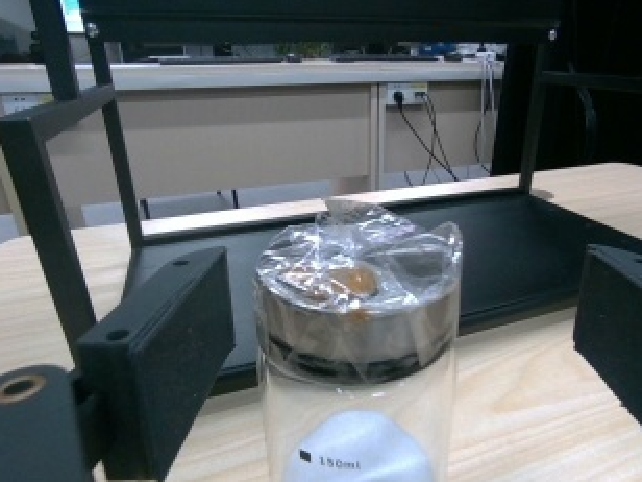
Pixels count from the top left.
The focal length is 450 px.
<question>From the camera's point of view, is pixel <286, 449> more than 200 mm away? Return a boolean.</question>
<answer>false</answer>
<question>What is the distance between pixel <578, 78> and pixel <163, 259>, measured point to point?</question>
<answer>385 mm</answer>
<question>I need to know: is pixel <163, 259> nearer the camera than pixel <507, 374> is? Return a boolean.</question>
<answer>false</answer>
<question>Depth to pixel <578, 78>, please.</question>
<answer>381 mm</answer>
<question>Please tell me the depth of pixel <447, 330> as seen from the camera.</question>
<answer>111 mm</answer>
